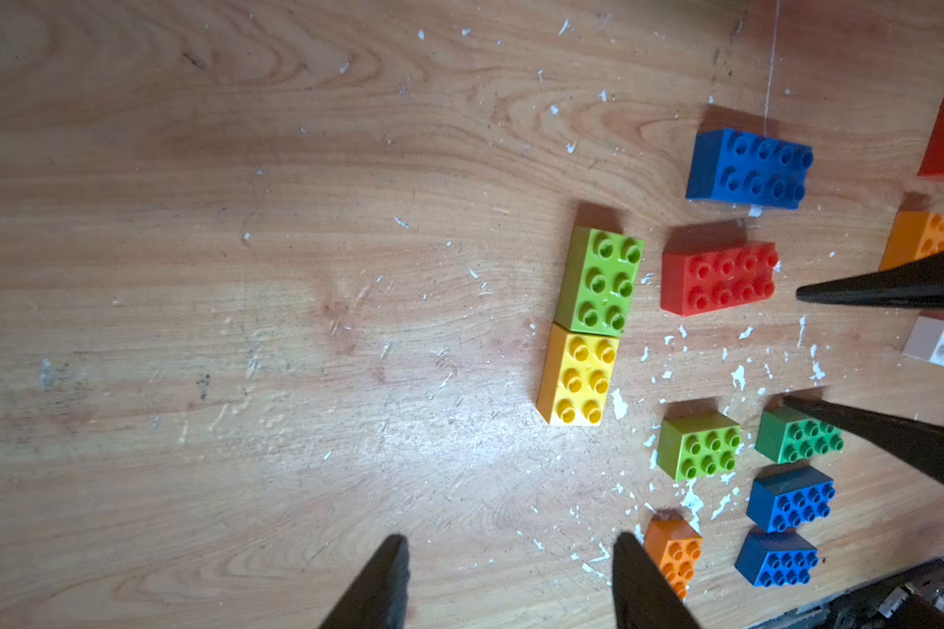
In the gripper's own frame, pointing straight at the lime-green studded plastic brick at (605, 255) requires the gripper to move up.
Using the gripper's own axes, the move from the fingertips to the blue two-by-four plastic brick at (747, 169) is 12.7 centimetres to the right, 6.9 centimetres up and 15.9 centimetres forward.
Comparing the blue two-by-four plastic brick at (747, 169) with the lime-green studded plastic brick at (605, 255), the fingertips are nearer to the lime-green studded plastic brick.
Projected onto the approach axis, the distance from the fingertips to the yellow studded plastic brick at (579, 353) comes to 11.2 centimetres.
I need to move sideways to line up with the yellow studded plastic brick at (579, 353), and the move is 3.6 centimetres to the right.
